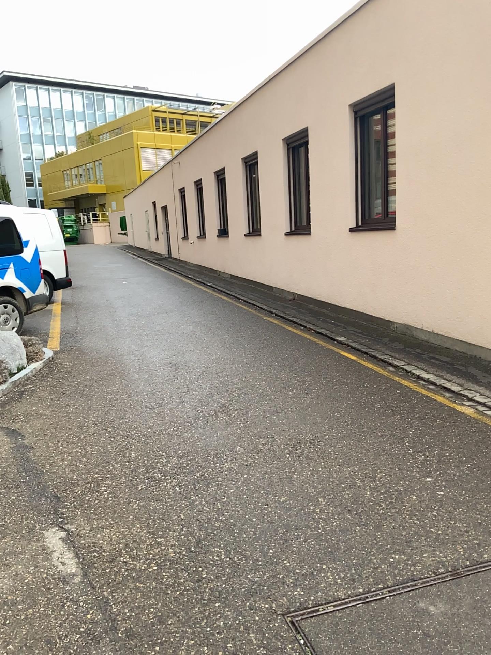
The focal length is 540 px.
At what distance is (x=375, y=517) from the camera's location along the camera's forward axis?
284 cm

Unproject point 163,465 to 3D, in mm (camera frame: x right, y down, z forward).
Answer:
(-517, 931, 3484)

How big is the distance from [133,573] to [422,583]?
4.15 feet

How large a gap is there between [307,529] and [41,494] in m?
1.55

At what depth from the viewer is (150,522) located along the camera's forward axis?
284cm

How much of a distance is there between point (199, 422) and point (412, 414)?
5.54 ft

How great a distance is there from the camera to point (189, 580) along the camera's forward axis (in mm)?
2375

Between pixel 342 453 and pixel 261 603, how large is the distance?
154 centimetres

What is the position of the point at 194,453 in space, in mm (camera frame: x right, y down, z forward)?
(-338, 894, 3668)

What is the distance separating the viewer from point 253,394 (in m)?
4.81

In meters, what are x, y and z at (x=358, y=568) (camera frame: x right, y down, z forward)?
(0.51, 1.11, 2.44)

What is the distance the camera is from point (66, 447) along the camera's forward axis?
377 cm

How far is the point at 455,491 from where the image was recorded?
311 cm

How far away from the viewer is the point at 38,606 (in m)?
2.24

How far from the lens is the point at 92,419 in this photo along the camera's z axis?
4.29 meters

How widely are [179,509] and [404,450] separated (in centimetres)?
159

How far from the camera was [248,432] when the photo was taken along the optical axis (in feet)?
13.1
